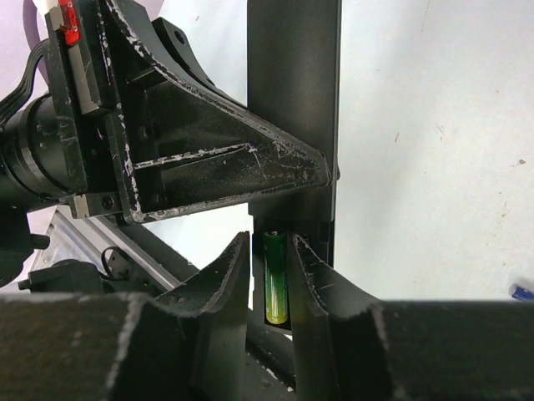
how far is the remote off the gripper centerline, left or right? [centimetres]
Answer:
right: 1.1
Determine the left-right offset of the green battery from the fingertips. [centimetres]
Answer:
right: 0.3
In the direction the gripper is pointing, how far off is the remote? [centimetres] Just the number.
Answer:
3.6
